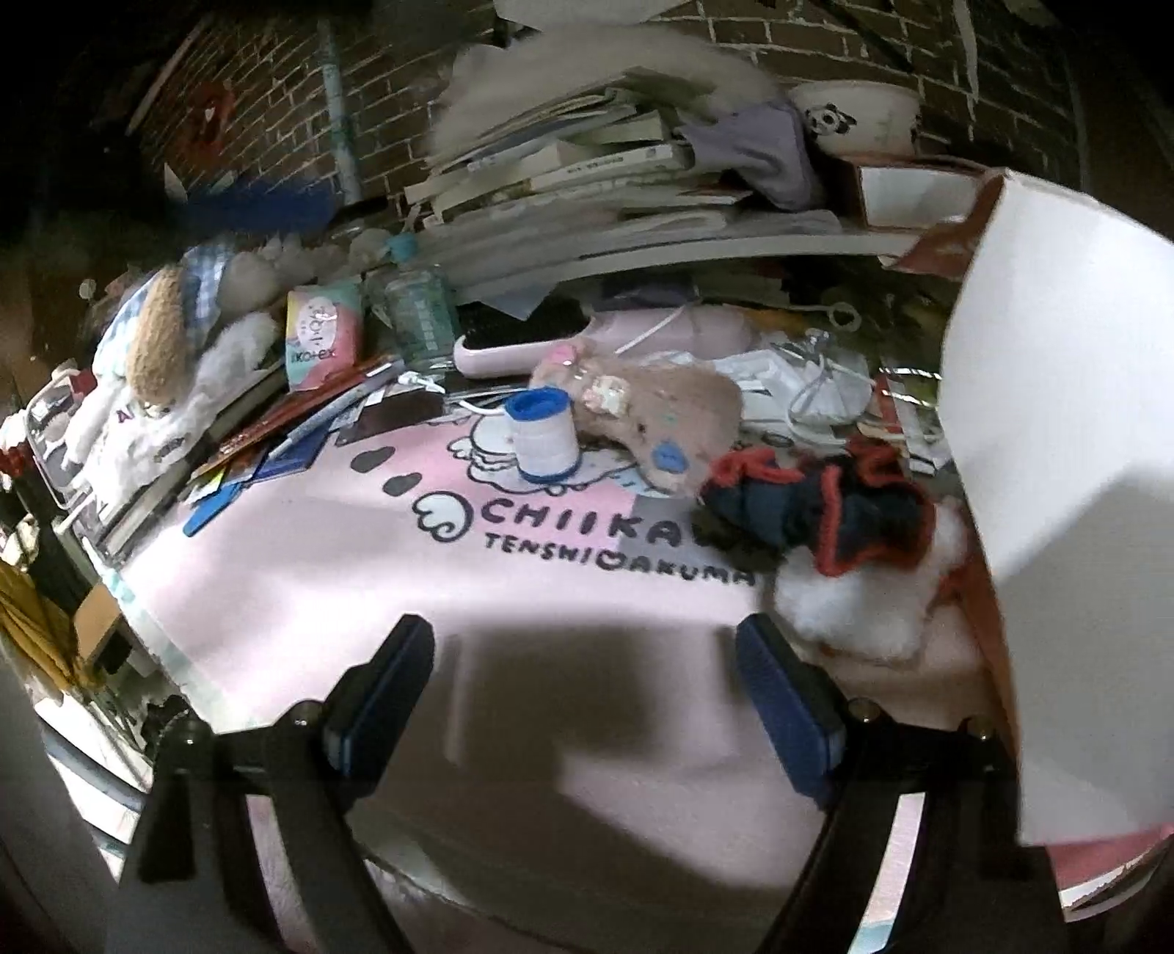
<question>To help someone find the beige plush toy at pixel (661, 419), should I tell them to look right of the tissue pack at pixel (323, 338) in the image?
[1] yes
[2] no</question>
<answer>1</answer>
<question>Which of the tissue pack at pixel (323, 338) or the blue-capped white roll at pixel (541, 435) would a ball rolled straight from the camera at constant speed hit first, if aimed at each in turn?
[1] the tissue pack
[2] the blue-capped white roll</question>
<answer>2</answer>
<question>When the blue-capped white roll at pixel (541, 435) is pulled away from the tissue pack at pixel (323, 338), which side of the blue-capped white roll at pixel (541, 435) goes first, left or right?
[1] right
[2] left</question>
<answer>1</answer>
